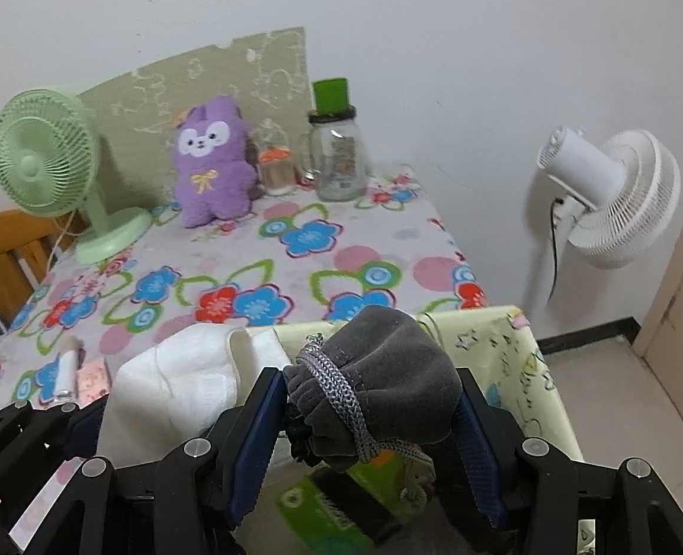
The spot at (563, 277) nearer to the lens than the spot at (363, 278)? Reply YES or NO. NO
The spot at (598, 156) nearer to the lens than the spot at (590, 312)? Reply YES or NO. YES
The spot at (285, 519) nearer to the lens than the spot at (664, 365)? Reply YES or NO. YES
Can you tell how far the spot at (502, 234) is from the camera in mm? Roughly 780 mm
